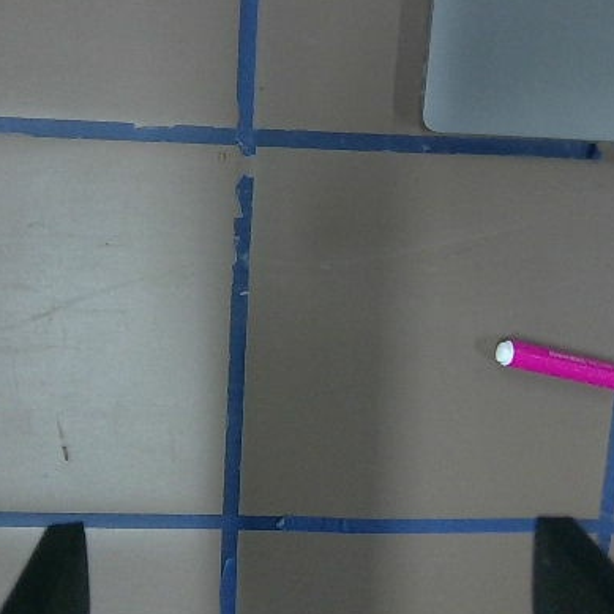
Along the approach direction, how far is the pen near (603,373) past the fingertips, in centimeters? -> 27.8 cm
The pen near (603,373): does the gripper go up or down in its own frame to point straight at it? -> Down
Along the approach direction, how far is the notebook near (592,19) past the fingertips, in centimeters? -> 26.0 cm
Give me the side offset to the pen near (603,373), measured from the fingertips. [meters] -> Right 0.202 m
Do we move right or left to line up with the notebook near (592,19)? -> Right
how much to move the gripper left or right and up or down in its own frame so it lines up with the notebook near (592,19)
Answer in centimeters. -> Right 17.7 cm, up 17.1 cm
